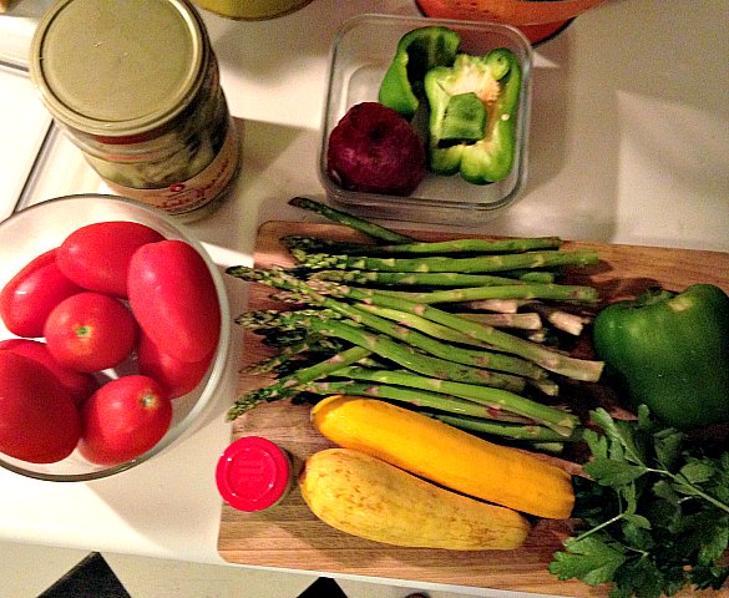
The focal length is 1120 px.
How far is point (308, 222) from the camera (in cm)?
67.7
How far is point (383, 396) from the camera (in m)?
0.63
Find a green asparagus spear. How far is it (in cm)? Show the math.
Pixel: (455, 322)
Edge pixels: (227, 269), (601, 370)
Size in pixels = √((601 - 227)² + (370 - 269)²) = 387 px
Real size ≈ 21.8 cm
Distance from the camera = focal length × real size / size in pixels = 1120 × 21.8 / 387 = 63.1 cm
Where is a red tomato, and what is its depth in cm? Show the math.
Pixel: (175, 299)
Edge pixels: (151, 243), (200, 360)
Size in pixels = √((200 - 151)² + (360 - 243)²) = 127 px
Real size ≈ 6.7 cm
Distance from the camera = focal length × real size / size in pixels = 1120 × 6.7 / 127 = 59.1 cm
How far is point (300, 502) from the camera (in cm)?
62.8
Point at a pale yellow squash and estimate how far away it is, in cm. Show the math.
Pixel: (446, 455)
Edge pixels: (314, 408), (573, 502)
Size in pixels = √((573 - 314)² + (502 - 408)²) = 276 px
Real size ≈ 15.2 cm
Distance from the camera = focal length × real size / size in pixels = 1120 × 15.2 / 276 = 61.7 cm
